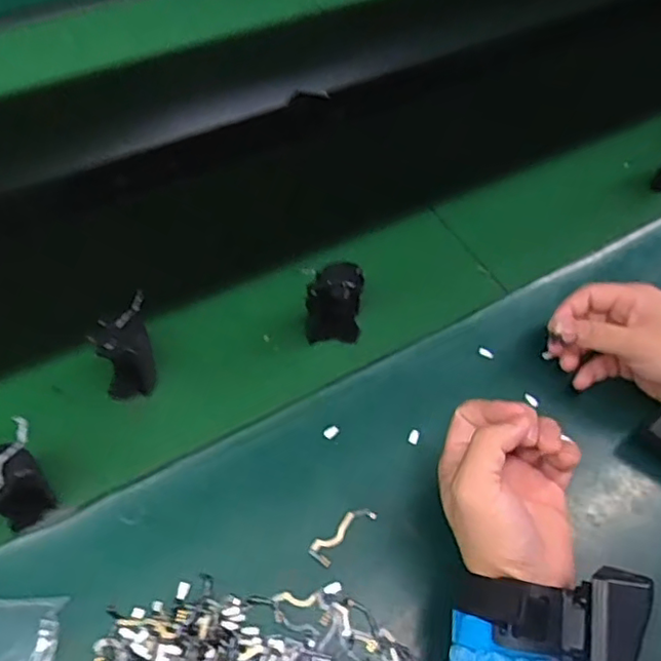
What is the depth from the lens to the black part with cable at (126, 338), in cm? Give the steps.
Edges: (135, 292), (152, 391)
True span parallel to the image plane ≈ 7.9 cm
Apparent span = √((152 − 135)² + (391 − 292)²) = 100 px
Focal length ≈ 630 px
Distance from the camera = focal length × true span ÷ apparent span = 630 × 7.9 ÷ 100 = 49.8 cm
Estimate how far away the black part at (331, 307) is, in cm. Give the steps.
Edges: (336, 261), (336, 341)
True span parallel to the image plane ≈ 6.8 cm
Apparent span = 341 − 261 = 80 px
Distance from the camera = focal length × true span ÷ apparent span = 630 × 6.8 ÷ 80 = 53.5 cm
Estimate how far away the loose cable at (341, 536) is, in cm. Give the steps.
Edges: (368, 509), (316, 561)
True span parallel to the image plane ≈ 5.3 cm
Apparent span = √((368 − 316)² + (561 − 509)²) = 74 px
Distance from the camera = focal length × true span ÷ apparent span = 630 × 5.3 ÷ 74 = 45.1 cm
